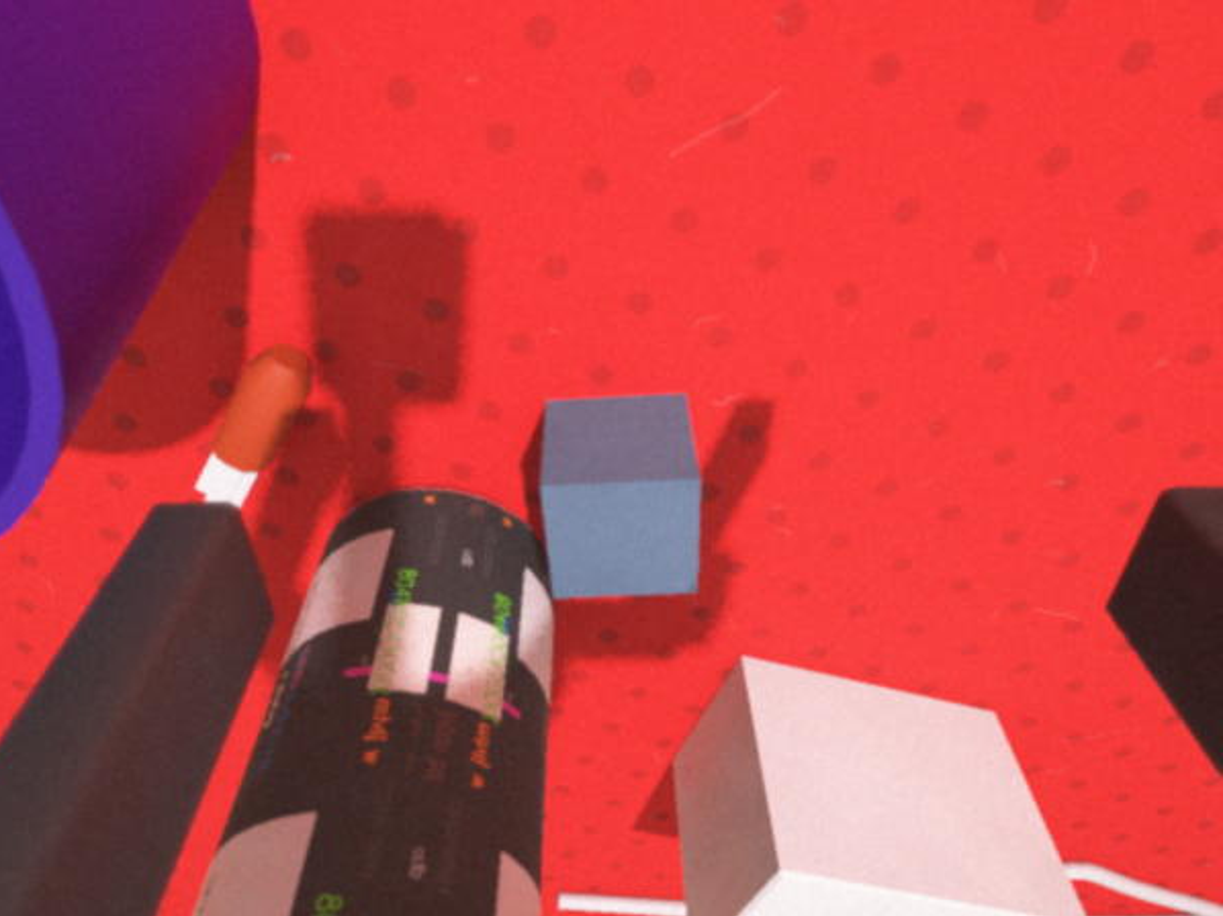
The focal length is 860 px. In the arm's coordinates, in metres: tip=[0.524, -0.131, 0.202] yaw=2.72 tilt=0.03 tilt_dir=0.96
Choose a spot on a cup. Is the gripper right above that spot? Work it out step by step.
Cup: at (64, 217)
Where the gripper would land: (639, 190)
Gap right in the picture ≈ -0.061 m
Gap up in the picture ≈ 0.033 m, ignoring height (the point only appears below the landing spot because of the viewpoint)
Picture right, in the arm's axes = (cos(yaw), sin(yaw)) = (cos(2.72), sin(2.72)) = (-0.912, 0.409)
Picture up, in the arm's axes = (-sin(yaw), cos(yaw)) = (-0.409, -0.912)
Move = gap right × picture right + gap up × picture up = -0.061 × (-0.912, 0.409) + 0.033 × (-0.409, -0.912) = (0.042, -0.055) m
Target = tip + move = (0.524, -0.131) + (0.042, -0.055) = (0.566, -0.186) m
Distance to move = √(0.042² + (-0.055)²) = 0.069 m
Lined up (within 0.02 m)? 0.069 ≥ 0.02, so no
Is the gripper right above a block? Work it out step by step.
Block: at (862, 837)
Where the gripper would land: (639, 190)
Gap right in the picture ≈ 0.061 m
Gap up in the picture ≈ -0.155 m
Picture right, in the arm's axes = (cos(yaw), sin(yaw)) = (cos(2.72), sin(2.72)) = (-0.912, 0.409)
Picture up, in the arm's axes = (-sin(yaw), cos(yaw)) = (-0.409, -0.912)
Move = gap right × picture right + gap up × picture up = 0.061 × (-0.912, 0.409) + (-0.155) × (-0.409, -0.912) = (0.008, 0.166) m
Target = tip + move = (0.524, -0.131) + (0.008, 0.166) = (0.532, 0.035) m
Distance to move = √(0.008² + 0.166²) = 0.166 m
Lined up (within 0.02 m)? 0.166 ≥ 0.02, so no
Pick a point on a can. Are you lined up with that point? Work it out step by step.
Can: at (395, 763)
Where the gripper would land: (639, 190)
Gap right in the picture ≈ -0.047 m
Gap up in the picture ≈ -0.076 m
Picture right, in the arm's axes = (cos(yaw), sin(yaw)) = (cos(2.72), sin(2.72)) = (-0.912, 0.409)
Picture up, in the arm's axes = (-sin(yaw), cos(yaw)) = (-0.409, -0.912)
Move = gap right × picture right + gap up × picture up = -0.047 × (-0.912, 0.409) + (-0.076) × (-0.409, -0.912) = (0.074, 0.050) m
Target = tip + move = (0.524, -0.131) + (0.074, 0.050) = (0.598, -0.081) m
Distance to move = √(0.074² + 0.050²) = 0.089 m
Lined up (within 0.02 m)? 0.089 ≥ 0.02, so no
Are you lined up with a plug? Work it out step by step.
Plug: at (256, 422)
Where the gripper would land: (639, 190)
Gap right in the picture ≈ -0.088 m
Gap up in the picture ≈ -0.047 m
Picture right, in the arm's axes = (cos(yaw), sin(yaw)) = (cos(2.72), sin(2.72)) = (-0.912, 0.409)
Picture up, in the arm's axes = (-sin(yaw), cos(yaw)) = (-0.409, -0.912)
Move = gap right × picture right + gap up × picture up = -0.088 × (-0.912, 0.409) + (-0.047) × (-0.409, -0.912) = (0.099, 0.007) m
Target = tip + move = (0.524, -0.131) + (0.099, 0.007) = (0.623, -0.124) m
Distance to move = √(0.099² + 0.007²) = 0.099 m
Lined up (within 0.02 m)? 0.099 ≥ 0.02, so no
